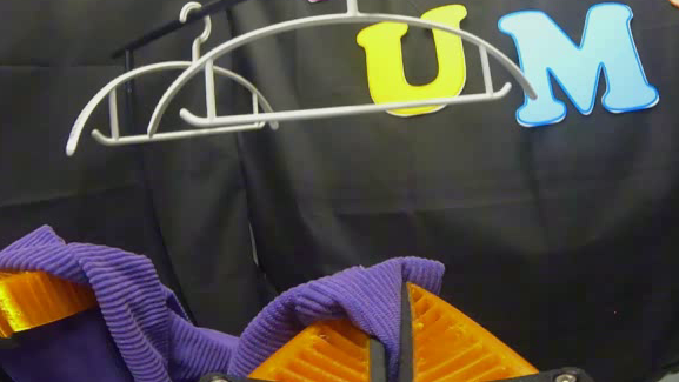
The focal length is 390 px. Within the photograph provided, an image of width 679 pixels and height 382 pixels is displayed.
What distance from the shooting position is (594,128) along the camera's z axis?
66.7 centimetres

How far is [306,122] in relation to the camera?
3.338ft

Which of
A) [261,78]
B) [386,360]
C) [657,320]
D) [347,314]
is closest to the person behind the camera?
[386,360]

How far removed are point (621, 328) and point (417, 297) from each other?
1004mm

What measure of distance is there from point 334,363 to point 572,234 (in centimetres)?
78.9

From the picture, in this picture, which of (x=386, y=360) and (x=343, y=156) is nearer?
(x=386, y=360)

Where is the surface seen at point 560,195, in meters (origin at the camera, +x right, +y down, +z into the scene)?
(0.465, 0.032, 0.714)

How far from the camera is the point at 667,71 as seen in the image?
1.848ft

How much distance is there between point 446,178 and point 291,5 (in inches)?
31.90

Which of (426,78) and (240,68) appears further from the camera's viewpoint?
(240,68)

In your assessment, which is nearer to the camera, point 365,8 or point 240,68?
point 365,8

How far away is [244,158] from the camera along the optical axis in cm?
114.0

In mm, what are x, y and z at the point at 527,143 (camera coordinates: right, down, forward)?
(403, -102, 738)

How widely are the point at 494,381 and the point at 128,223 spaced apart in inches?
40.33

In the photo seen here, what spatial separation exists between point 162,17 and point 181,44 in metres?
0.129

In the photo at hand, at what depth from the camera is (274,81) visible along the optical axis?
43.22 inches

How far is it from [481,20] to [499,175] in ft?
1.435

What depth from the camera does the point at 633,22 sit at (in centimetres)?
58.9

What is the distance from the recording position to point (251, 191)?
112.6 centimetres

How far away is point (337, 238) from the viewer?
3.175ft

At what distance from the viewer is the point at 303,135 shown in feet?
3.352

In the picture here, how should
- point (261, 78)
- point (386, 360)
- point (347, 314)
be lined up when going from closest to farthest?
point (386, 360)
point (347, 314)
point (261, 78)

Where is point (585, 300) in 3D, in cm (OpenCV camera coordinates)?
(55.2, 33.0, 72.9)
